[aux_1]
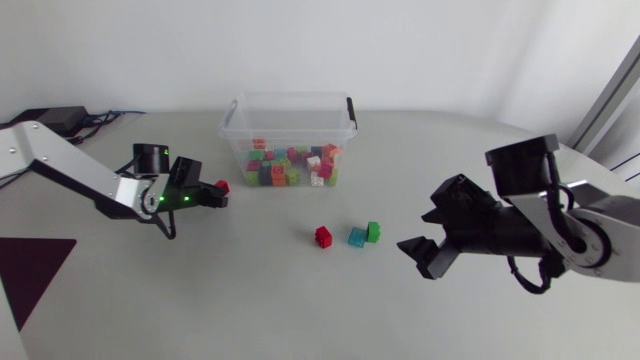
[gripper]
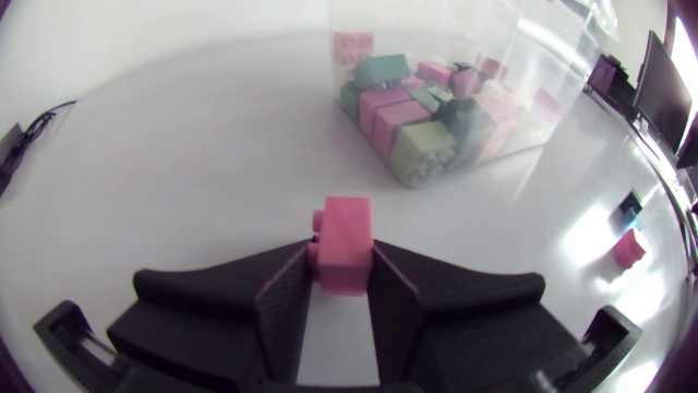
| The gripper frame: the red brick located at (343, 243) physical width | 2.5 centimetres |
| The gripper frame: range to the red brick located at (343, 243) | 9.0 centimetres |
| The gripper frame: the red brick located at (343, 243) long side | 4.1 centimetres |
